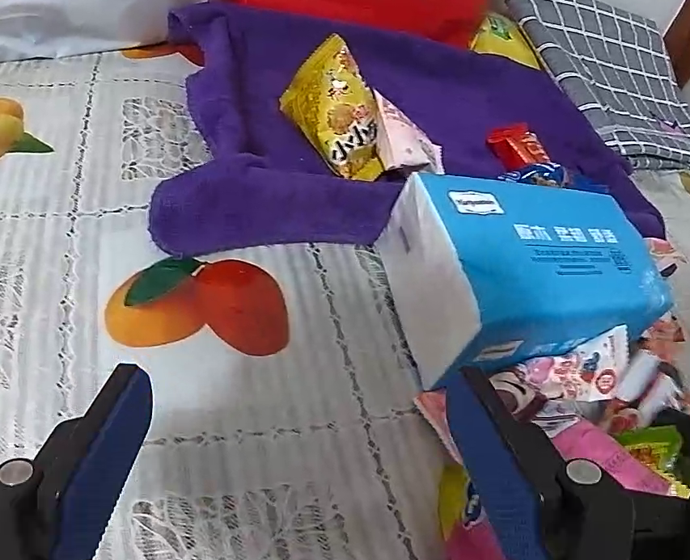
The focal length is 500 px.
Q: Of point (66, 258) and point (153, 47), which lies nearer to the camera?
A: point (66, 258)
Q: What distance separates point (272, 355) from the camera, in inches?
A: 8.4
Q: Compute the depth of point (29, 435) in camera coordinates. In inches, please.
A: 6.1
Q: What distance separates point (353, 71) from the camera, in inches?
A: 10.7
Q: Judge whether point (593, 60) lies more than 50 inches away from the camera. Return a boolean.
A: False
